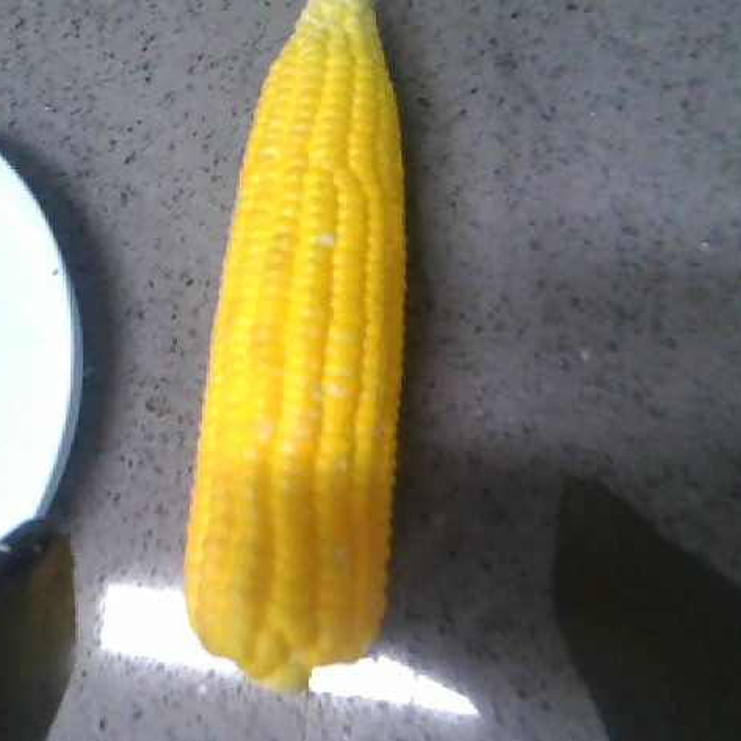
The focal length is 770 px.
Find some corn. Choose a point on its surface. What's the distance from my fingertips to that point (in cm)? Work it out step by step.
Where the fingertips would meet: pixel (323, 569), depth ≈ 11.7 cm
Corn: pixel (296, 455), depth ≈ 17.1 cm
Ahead = object depth − fingertip depth = 17.1 − 11.7 = 5.4 cm
Right of the fingertips ≈ -0.5 cm
Down from the fingertips ≈ -1.0 cm
Distance = √(ahead² + right² + down²) = √(5.4² + (-0.5)² + (-1.0)²) = 5.5 cm
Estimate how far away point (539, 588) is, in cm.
19.9
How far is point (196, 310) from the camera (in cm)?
23.9
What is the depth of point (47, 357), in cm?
23.5
